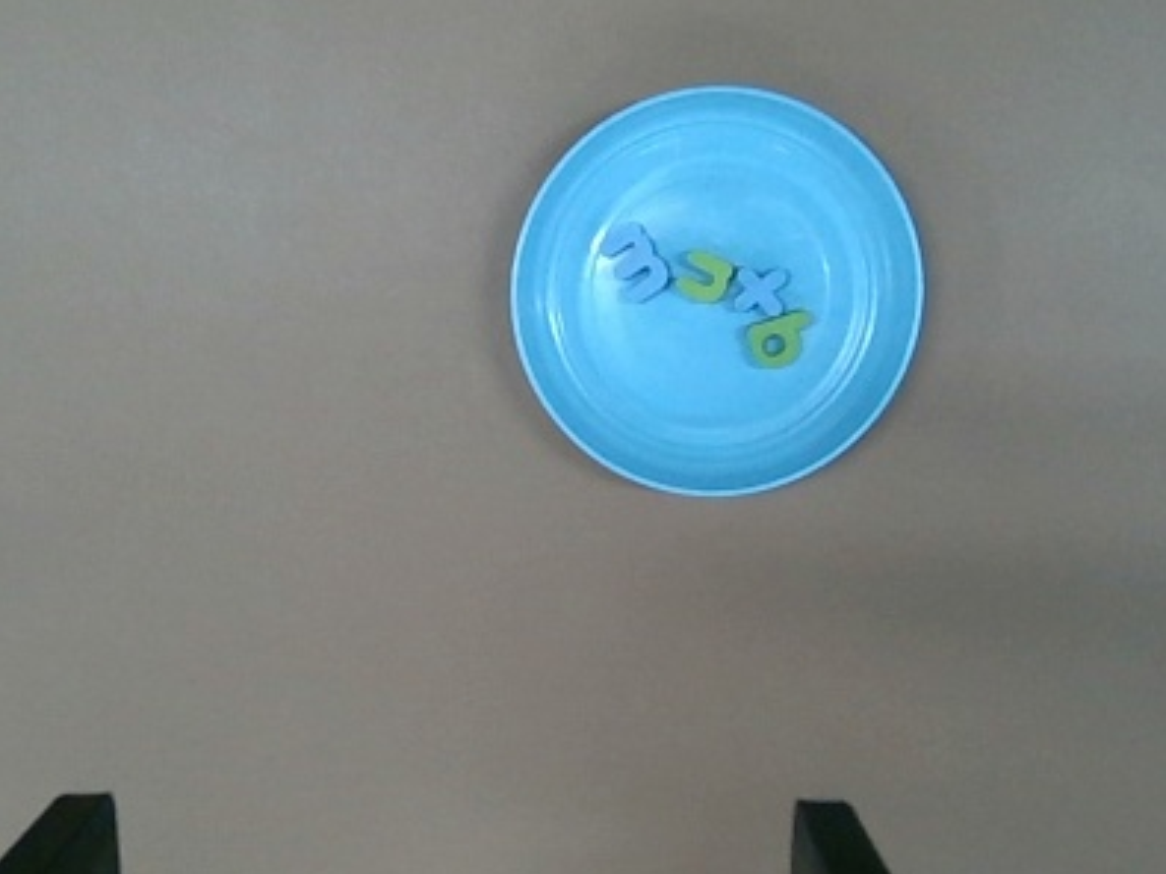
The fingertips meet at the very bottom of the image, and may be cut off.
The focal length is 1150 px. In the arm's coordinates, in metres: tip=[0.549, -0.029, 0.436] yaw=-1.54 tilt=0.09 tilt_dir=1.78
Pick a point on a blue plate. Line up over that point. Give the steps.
Blue plate: pixel (715, 279)
Going straight down, the gripper lands at: (583, 461)
Error right in the picture ≈ 0.068 m
Error up in the picture ≈ 0.094 m
Picture right, in the arm's axes = (cos(yaw), sin(yaw)) = (cos(-1.54), sin(-1.54)) = (0.031, -1.000)
Picture up, in the arm's axes = (-sin(yaw), cos(yaw)) = (1.000, 0.031)
Move = error right × picture right + error up × picture up = 0.068 × (0.031, -1.000) + 0.094 × (1.000, 0.031) = (0.096, -0.065) m
New position = tip + move = (0.549, -0.029) + (0.096, -0.065) = (0.645, -0.094) m
Length of the move = √(0.096² + (-0.065)²) = 0.116 m
Already lined up (within 0.02 m)? 0.116 ≥ 0.02, so no
